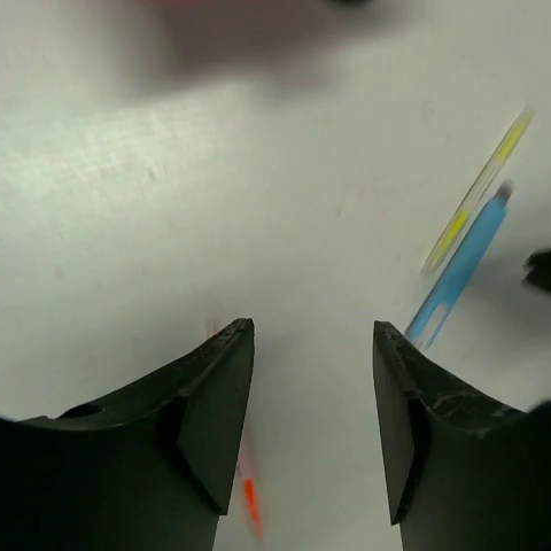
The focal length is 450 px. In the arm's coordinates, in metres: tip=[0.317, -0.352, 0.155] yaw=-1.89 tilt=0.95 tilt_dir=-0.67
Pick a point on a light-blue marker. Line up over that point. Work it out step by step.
Light-blue marker: at (424, 327)
Where the gripper would land: (222, 303)
Offset right in the picture ≈ 0.140 m
Offset up in the picture ≈ -0.021 m
Picture right, in the arm's axes = (cos(yaw), sin(yaw)) = (cos(-1.89), sin(-1.89)) = (-0.314, -0.949)
Picture up, in the arm's axes = (-sin(yaw), cos(yaw)) = (0.949, -0.314)
Move = offset right × picture right + offset up × picture up = 0.140 × (-0.314, -0.949) + (-0.021) × (0.949, -0.314) = (-0.064, -0.126) m
New position = tip + move = (0.317, -0.352) + (-0.064, -0.126) = (0.253, -0.478) m
Length of the move = √((-0.064)² + (-0.126)²) = 0.141 m
Already lined up (within 0.02 m)? 0.141 ≥ 0.02, so no
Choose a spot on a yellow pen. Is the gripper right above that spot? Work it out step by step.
Yellow pen: at (470, 201)
Where the gripper would land: (222, 303)
Offset right in the picture ≈ 0.187 m
Offset up in the picture ≈ 0.072 m
Picture right, in the arm's axes = (cos(yaw), sin(yaw)) = (cos(-1.89), sin(-1.89)) = (-0.314, -0.949)
Picture up, in the arm's axes = (-sin(yaw), cos(yaw)) = (0.949, -0.314)
Move = offset right × picture right + offset up × picture up = 0.187 × (-0.314, -0.949) + 0.072 × (0.949, -0.314) = (0.010, -0.200) m
New position = tip + move = (0.317, -0.352) + (0.010, -0.200) = (0.327, -0.552) m
Length of the move = √(0.010² + (-0.200)²) = 0.200 m
Lined up (within 0.02 m)? 0.200 ≥ 0.02, so no
